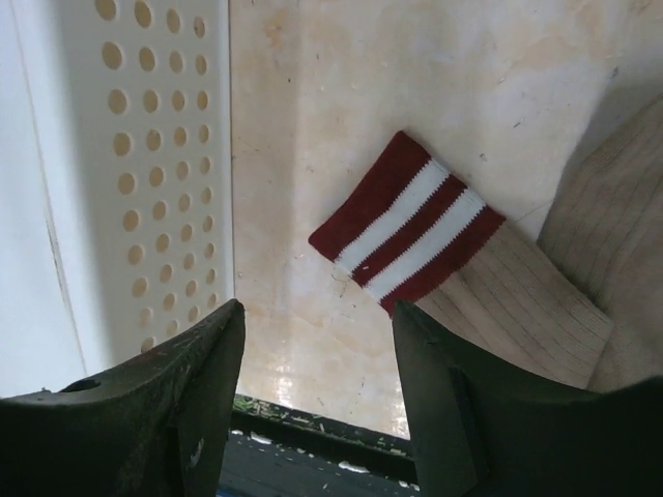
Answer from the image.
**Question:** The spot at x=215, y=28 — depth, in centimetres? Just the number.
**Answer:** 17.7

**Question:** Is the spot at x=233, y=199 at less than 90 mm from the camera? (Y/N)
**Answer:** N

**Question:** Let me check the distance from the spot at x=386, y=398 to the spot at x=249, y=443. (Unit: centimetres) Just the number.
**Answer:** 11.2

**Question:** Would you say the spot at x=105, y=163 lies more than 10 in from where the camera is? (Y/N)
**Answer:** N

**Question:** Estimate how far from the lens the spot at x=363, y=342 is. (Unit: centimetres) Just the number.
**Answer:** 21.3

